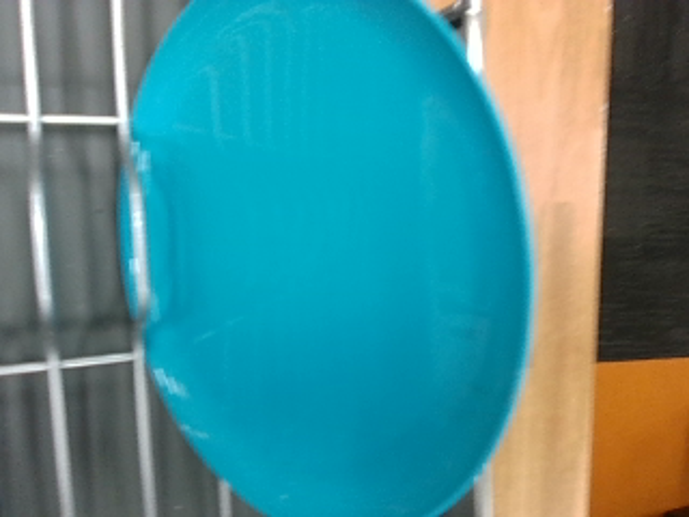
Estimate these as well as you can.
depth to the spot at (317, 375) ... 213 mm
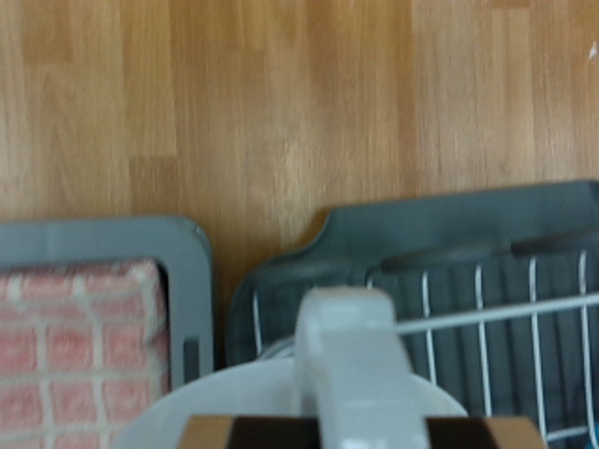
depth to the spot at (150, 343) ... 233 mm
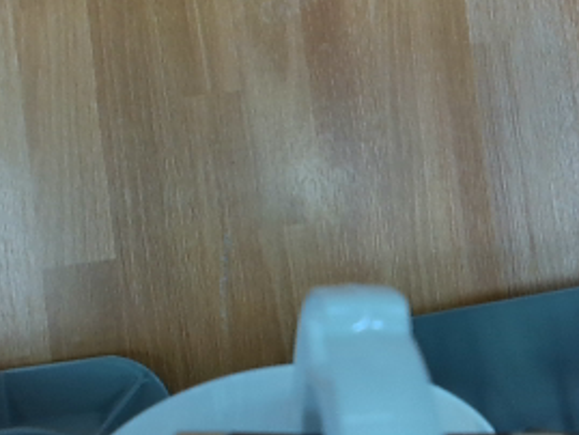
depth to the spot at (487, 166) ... 262 mm
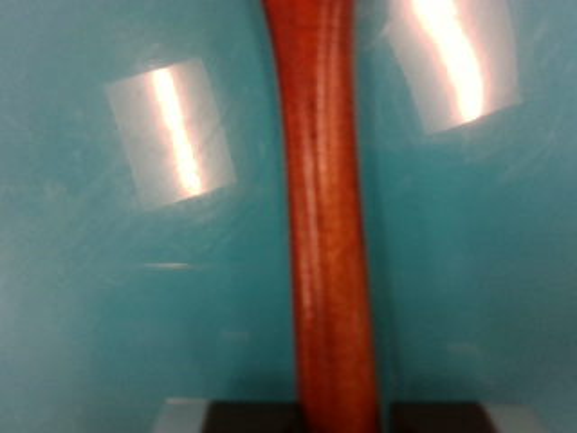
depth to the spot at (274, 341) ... 74 mm
